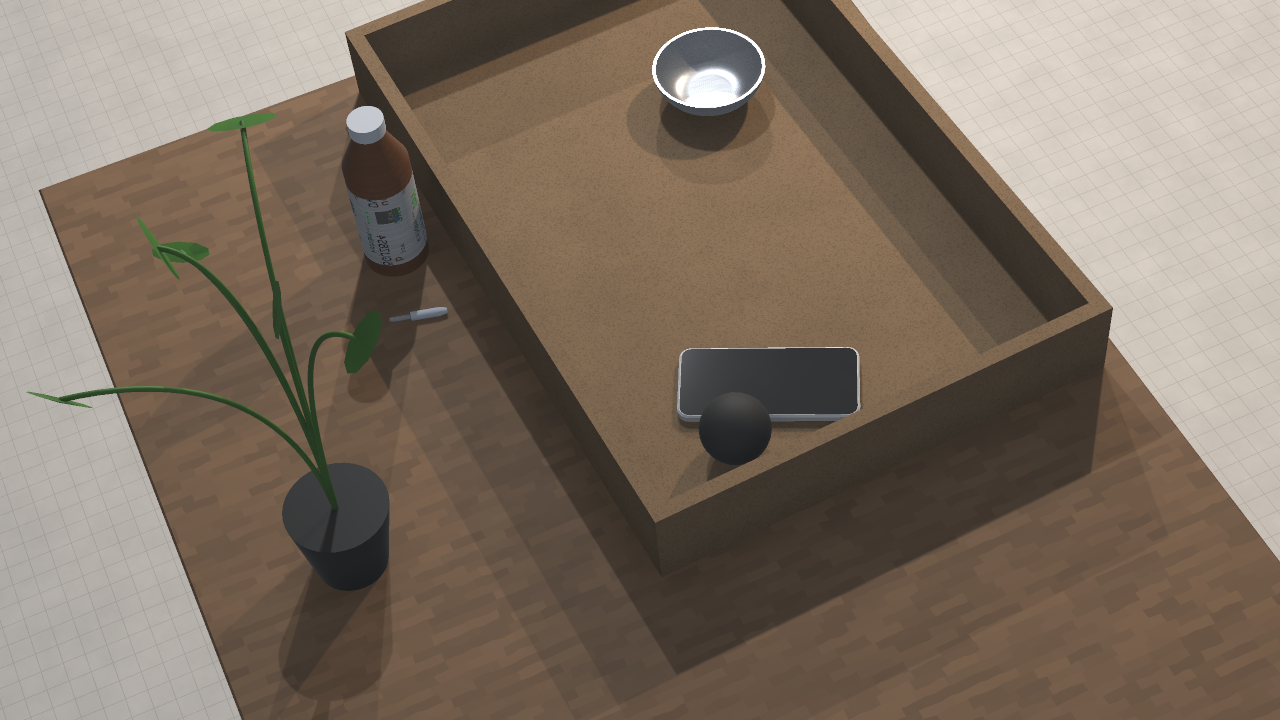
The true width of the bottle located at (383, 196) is 5 centimetres.
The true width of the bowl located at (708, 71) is 10 centimetres.
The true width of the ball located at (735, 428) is 6 centimetres.
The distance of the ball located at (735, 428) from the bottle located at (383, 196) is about 36 centimetres.
